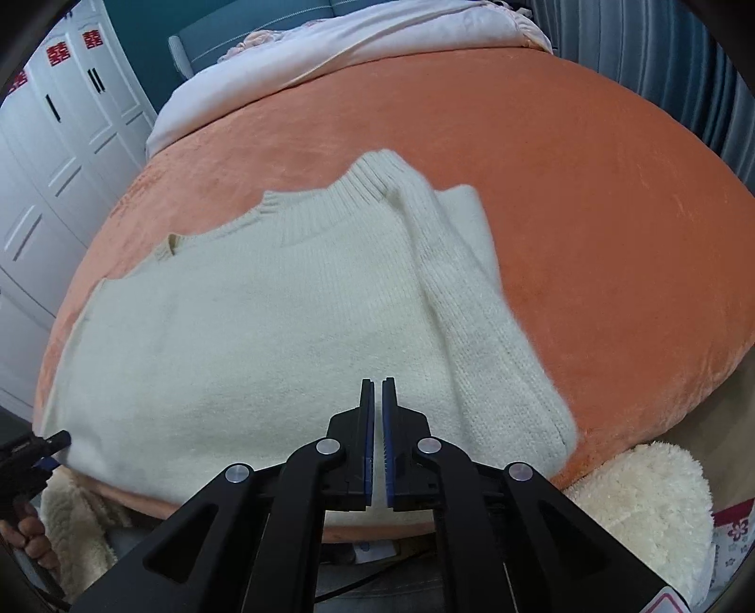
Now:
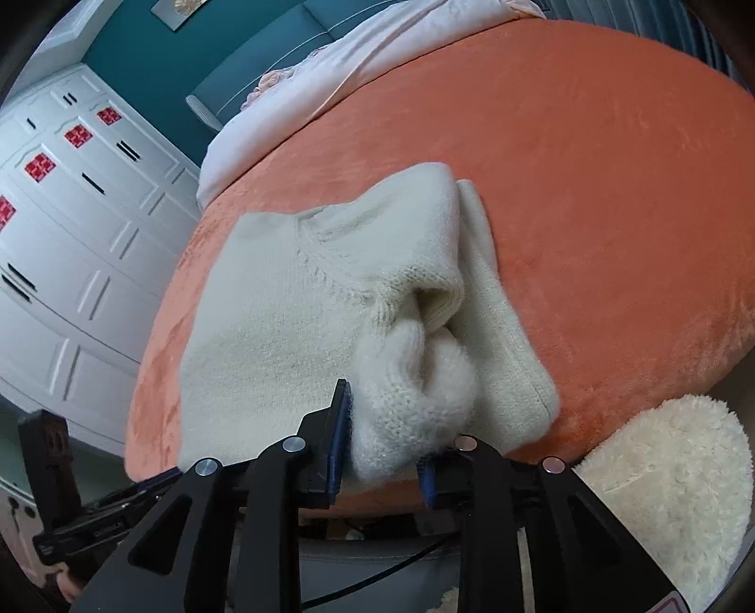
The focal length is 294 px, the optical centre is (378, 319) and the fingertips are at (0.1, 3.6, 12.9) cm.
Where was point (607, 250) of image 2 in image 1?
[609, 297]
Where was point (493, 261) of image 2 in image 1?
[497, 281]
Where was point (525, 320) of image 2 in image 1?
[536, 350]
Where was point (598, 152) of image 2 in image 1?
[603, 196]
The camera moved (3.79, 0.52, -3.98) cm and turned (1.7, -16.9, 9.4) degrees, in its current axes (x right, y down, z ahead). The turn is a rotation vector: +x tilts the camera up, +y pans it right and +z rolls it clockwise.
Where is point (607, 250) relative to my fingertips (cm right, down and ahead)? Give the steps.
Same point in image 1: (609, 297)
Lens distortion: too large to triangulate
Depth ≈ 13.6 cm
Right of the camera ≈ 14.0 cm
Down from the camera ≈ -4.3 cm
From the fingertips = (right, down, depth) - fingertips = (14.0, -4.3, 13.6) - (0.1, 3.6, 12.9) = (13.9, -7.9, 0.7) cm
If I closed now, would that point be between the fingertips? no
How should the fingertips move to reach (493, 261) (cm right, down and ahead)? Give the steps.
Same point in image 1: (497, 281)
Lens distortion: small
With the camera's turn undone = (497, 281) rotated by (-1.7, 16.9, -9.4) degrees = (605, 253)
Parallax in x = 605 - 493 = 112 px
Pixels from centre = 605 - 378 = 227 px
Depth = (focal length · move right - pixels from centre · move ahead) / parallax = (294 · 3.79 - 227 · (-3.98)) / 112 = (1114.26 - (-903.46)) / 112 = 2017.72 / 112 = 18.0 cm
Right of the camera ≈ 7.5 cm
Down from the camera ≈ -3.8 cm
From the fingertips = (right, down, depth) - fingertips = (7.5, -3.8, 18.0) - (0.1, 3.6, 12.9) = (7.4, -7.4, 5.1) cm
If I closed now, would that point be between the fingertips? no
